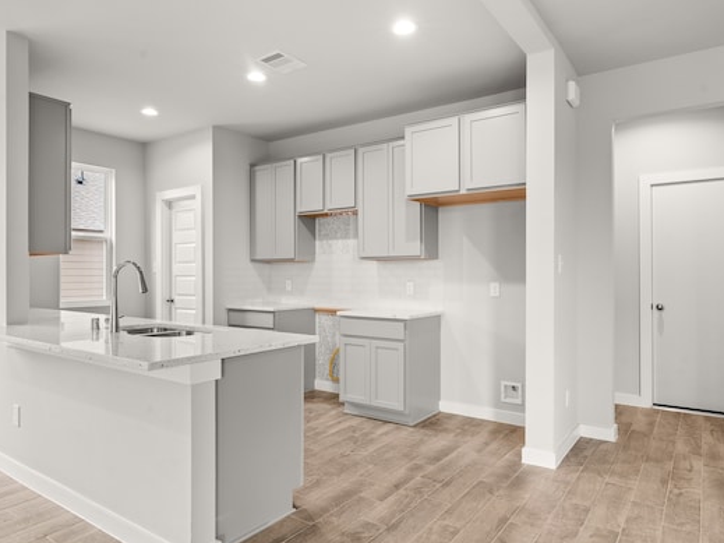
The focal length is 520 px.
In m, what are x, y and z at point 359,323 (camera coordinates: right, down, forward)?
(-0.03, 0.44, 4.41)

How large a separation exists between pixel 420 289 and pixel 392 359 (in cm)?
84

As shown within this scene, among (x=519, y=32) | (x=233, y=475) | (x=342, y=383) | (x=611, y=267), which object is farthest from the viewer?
(x=342, y=383)

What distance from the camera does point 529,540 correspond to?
7.73 feet

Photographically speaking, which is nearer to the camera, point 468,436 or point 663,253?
point 468,436

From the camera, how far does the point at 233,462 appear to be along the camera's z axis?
2266mm

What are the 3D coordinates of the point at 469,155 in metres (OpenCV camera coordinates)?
(0.81, -0.87, 3.91)

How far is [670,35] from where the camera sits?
324cm

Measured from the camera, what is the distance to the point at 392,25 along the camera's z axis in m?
3.10

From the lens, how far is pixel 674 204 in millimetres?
4706

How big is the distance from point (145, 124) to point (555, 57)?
385 cm

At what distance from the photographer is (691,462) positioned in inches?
132

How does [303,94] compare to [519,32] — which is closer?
[519,32]

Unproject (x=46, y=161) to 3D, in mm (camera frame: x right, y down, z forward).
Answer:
(-2093, -731, 3379)

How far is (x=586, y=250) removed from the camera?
12.7 ft

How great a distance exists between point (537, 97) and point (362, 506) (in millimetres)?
2678

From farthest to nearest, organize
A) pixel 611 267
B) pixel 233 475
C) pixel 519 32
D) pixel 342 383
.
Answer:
pixel 342 383, pixel 611 267, pixel 519 32, pixel 233 475

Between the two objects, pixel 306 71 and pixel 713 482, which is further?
pixel 306 71

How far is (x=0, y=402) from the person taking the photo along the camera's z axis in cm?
323

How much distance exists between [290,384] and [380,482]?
91 centimetres

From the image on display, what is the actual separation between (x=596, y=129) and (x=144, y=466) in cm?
366

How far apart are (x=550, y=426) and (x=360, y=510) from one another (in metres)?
1.36

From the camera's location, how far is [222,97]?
434 centimetres
